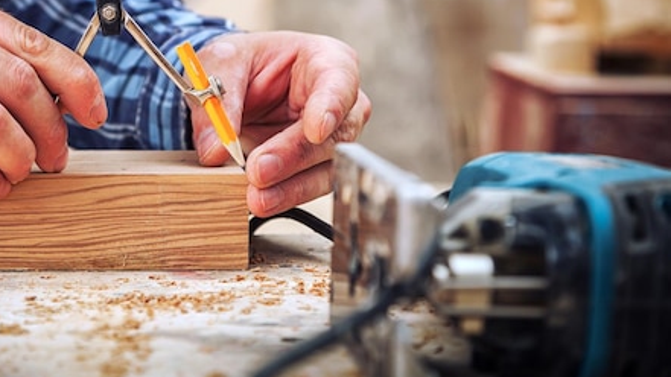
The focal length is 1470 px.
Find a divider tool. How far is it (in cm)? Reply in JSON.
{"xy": [186, 53], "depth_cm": 72.1}
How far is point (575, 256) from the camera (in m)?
0.53
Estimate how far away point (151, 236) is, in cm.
69.7
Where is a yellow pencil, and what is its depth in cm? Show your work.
Position in the image: (210, 102)
Opposite edges: (181, 44), (242, 166)
Apparent size = √((242 − 181)² + (166 − 44)²) = 136 px
True size ≈ 6.7 cm
Depth = focal length × true size / apparent size = 1470 × 6.7 / 136 = 72.4 cm
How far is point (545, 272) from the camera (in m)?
0.54
